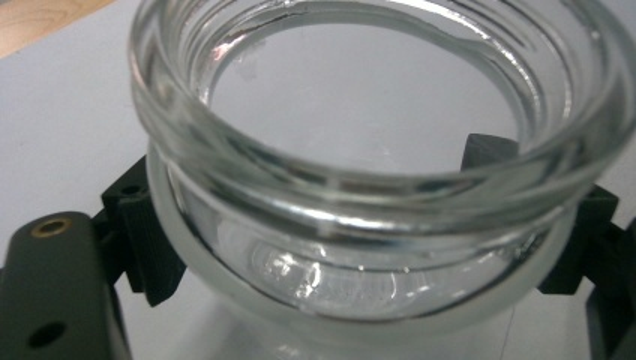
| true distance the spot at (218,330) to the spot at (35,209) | 10.1 cm |
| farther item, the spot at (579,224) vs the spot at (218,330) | the spot at (218,330) |
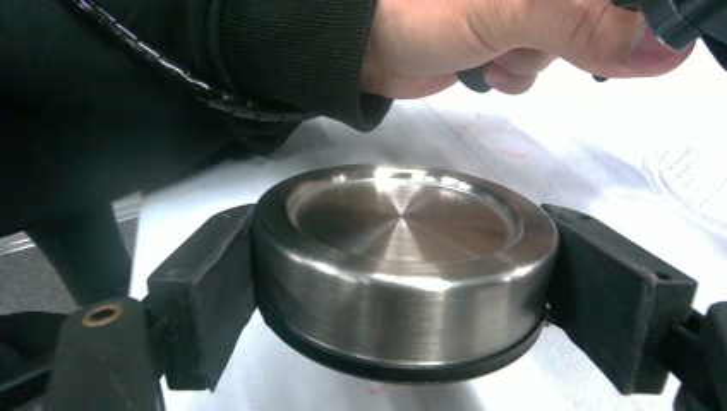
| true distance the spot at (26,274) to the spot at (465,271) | 135.3 cm |
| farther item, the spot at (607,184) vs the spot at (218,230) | the spot at (607,184) |
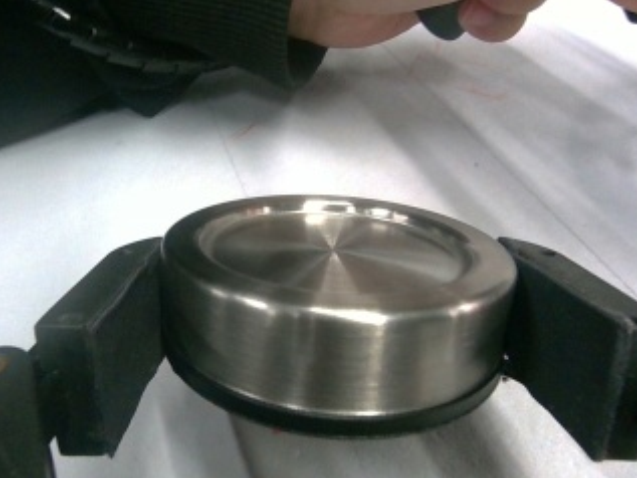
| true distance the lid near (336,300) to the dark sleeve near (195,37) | 12.5 cm |
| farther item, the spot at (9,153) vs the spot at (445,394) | the spot at (9,153) |
